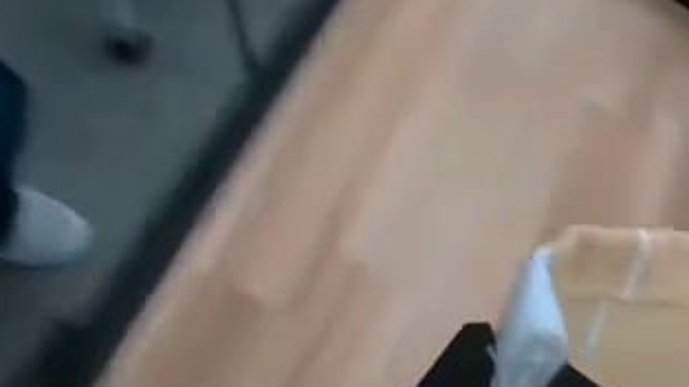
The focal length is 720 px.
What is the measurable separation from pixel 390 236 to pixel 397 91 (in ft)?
0.267

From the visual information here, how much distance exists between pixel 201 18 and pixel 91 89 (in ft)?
0.780

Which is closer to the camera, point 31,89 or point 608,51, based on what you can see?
point 608,51

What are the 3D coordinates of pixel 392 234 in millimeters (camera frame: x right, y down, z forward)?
(23, 19, 325)

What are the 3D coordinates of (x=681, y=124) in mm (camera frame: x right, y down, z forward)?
(198, -41, 399)

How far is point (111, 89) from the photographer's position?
1.229 metres

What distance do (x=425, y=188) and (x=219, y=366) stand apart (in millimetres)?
127

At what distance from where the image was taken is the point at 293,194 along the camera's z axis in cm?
32.4

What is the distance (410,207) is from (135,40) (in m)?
1.007

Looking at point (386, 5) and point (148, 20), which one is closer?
point (386, 5)

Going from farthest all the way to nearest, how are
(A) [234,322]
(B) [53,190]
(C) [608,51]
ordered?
(B) [53,190] > (C) [608,51] > (A) [234,322]

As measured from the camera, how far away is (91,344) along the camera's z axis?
275 mm

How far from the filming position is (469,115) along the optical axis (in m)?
0.366

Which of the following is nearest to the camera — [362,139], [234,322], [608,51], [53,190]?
[234,322]

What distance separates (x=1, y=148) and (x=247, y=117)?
15.36 inches

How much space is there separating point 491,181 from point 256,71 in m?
0.126

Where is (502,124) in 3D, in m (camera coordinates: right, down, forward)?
(0.084, -0.036, 0.368)

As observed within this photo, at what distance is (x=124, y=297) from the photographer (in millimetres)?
288

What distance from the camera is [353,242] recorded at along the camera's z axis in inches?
12.56

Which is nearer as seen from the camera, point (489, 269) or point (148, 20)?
point (489, 269)

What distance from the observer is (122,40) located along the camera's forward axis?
1221mm

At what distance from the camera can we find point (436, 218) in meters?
0.334

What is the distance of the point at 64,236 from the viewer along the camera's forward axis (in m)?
1.060
